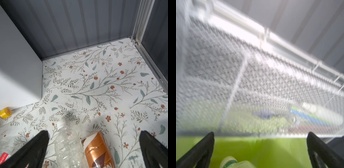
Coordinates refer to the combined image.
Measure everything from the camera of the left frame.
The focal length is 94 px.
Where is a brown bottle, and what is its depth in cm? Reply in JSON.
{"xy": [98, 149], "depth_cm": 21.2}
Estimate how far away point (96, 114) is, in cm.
30.8
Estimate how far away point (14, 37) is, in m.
0.304
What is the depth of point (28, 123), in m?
0.319
